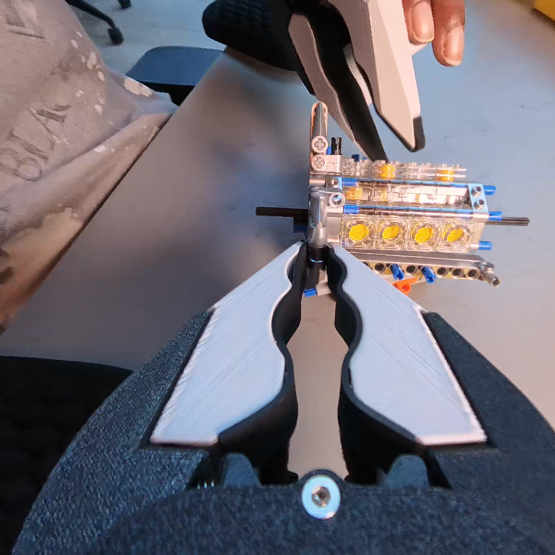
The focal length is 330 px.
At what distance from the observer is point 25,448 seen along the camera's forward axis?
0.19 m

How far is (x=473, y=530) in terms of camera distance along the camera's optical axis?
4.4cm

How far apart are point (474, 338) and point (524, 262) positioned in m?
0.07

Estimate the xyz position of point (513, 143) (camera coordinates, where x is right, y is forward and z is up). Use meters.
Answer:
(0.205, 0.262, 0.114)

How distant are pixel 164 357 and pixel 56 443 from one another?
0.476ft

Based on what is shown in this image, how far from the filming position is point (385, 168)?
157 millimetres

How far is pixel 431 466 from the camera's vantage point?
0.06m

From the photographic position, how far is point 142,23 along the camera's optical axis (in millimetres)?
1944

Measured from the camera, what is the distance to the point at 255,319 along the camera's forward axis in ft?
0.31

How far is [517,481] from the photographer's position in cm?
5.2

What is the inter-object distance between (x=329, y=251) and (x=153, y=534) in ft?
0.32

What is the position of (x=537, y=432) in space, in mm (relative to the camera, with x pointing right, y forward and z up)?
(51, 58, -30)

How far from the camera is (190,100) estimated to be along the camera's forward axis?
352mm

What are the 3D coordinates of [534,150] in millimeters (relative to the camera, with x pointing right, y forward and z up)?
(219, 255, 107)

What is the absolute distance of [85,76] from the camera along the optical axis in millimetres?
289
